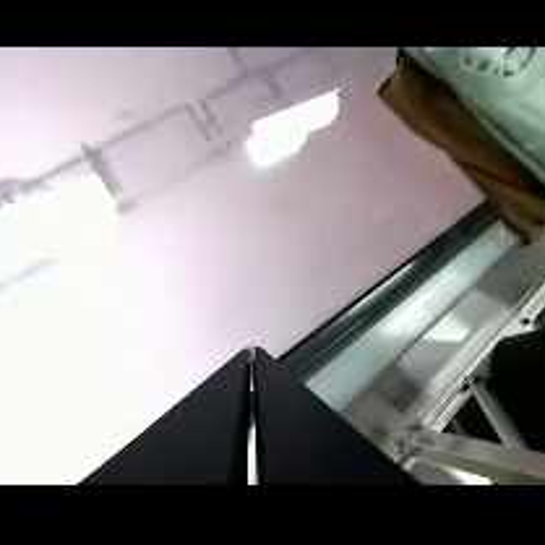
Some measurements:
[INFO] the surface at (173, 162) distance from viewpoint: 529 mm
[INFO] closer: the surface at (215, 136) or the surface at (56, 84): the surface at (56, 84)
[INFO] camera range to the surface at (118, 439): 424 mm
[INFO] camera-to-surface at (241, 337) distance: 511 mm
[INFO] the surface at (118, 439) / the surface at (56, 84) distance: 275 mm
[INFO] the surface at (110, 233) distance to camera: 471 mm
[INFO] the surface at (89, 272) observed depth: 450 mm
